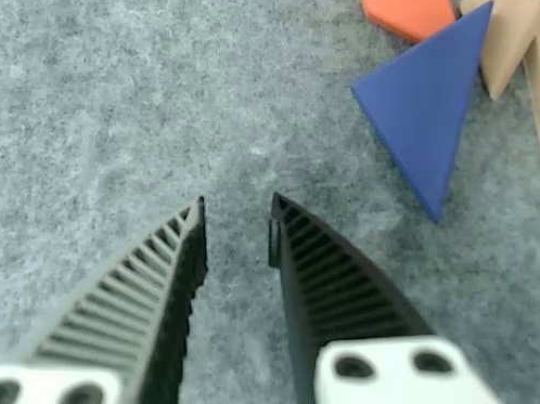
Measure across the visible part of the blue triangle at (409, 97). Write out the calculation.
Physical size ≈ 3.2 cm
Opposite edges: (355, 84), (465, 112)
Size in the image = √((465 - 355)² + (112 - 84)²) = 114 px
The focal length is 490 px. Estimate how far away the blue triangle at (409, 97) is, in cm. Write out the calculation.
Depth = focal length · physical size / size in the image = 490 · 3.2 / 114 = 13.8 cm
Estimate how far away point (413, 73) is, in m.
0.145
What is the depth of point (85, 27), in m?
0.167
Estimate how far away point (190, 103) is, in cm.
16.0
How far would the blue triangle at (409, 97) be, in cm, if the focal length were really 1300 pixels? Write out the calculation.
Depth = focal length · physical size / size in the image = 1300 · 3.2 / 114 = 36.5 cm
